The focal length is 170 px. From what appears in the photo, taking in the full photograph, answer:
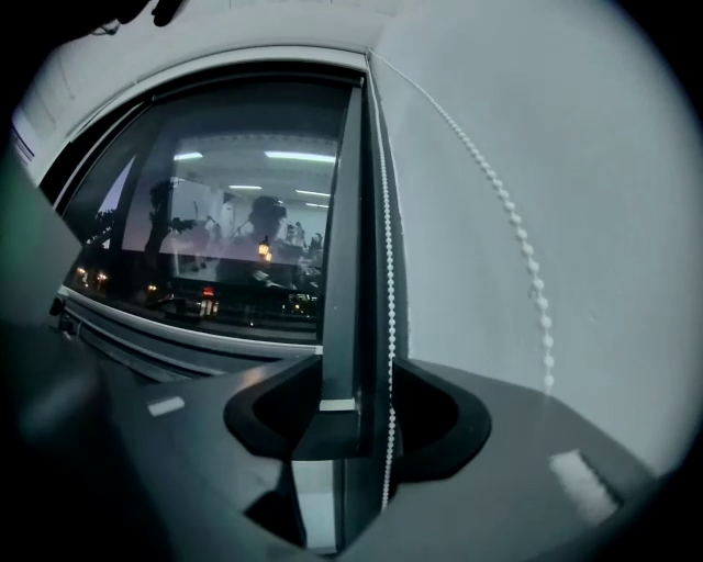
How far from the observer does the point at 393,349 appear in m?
0.135

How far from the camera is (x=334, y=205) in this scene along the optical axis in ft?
0.625

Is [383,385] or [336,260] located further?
[336,260]

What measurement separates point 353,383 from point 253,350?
0.337 feet

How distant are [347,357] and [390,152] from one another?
28.3 cm

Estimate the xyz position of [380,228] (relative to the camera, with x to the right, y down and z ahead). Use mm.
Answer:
(26, -51, 167)

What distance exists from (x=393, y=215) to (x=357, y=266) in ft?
0.230

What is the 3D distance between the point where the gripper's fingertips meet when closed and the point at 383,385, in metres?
0.060

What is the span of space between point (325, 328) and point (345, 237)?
100 millimetres

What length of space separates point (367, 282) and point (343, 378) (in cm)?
9.6

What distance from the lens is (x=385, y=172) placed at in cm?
19.5

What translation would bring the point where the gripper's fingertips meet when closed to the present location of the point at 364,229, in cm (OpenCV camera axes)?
(1.8, -11.0, 8.4)

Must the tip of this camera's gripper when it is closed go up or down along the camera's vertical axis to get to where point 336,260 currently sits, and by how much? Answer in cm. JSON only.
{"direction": "up", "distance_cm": 7.2}

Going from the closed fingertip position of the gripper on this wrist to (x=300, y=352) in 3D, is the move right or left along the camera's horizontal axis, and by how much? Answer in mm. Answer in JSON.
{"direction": "left", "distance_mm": 47}

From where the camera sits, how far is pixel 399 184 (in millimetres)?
188

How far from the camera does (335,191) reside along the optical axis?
0.650ft

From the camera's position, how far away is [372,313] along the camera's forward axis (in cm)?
14.9

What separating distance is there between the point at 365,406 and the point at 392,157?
12.37 inches

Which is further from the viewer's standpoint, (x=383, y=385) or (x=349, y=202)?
(x=349, y=202)

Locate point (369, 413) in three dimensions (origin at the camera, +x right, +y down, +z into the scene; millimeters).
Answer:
(14, 130, 133)

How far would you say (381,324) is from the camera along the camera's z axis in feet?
0.459

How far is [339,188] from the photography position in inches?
7.90

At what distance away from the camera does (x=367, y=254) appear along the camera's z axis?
0.174 meters

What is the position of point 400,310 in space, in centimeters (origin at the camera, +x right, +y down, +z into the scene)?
(4.1, 2.9, 14.6)

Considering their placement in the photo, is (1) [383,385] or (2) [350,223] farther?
(2) [350,223]
